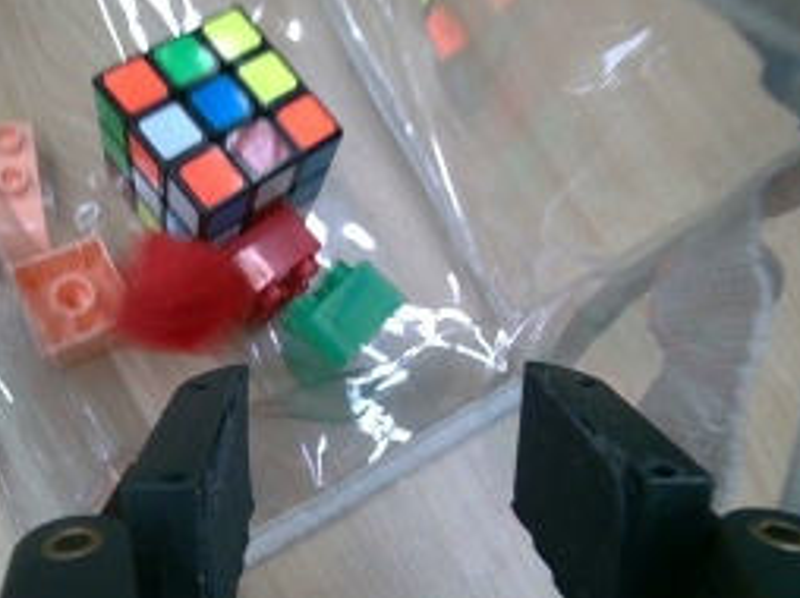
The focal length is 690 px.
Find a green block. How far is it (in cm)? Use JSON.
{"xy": [332, 319], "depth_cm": 23.4}
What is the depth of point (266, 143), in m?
0.209
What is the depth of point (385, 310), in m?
0.243
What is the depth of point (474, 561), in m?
0.251
